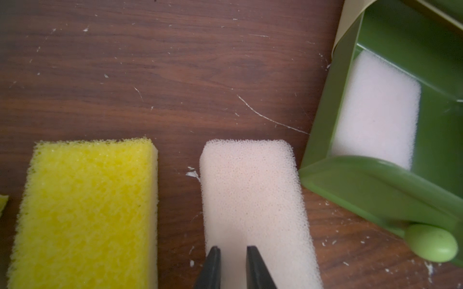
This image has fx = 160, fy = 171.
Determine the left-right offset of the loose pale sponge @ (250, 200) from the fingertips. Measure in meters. Right: 0.013m
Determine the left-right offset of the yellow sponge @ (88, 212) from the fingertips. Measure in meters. Left: 0.087m
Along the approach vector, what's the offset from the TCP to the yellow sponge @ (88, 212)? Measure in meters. Approx. 0.011m
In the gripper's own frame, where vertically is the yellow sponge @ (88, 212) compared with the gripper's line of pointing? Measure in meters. Up: 0.015m
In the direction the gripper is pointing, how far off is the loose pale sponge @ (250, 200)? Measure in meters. Approx. 0.026m
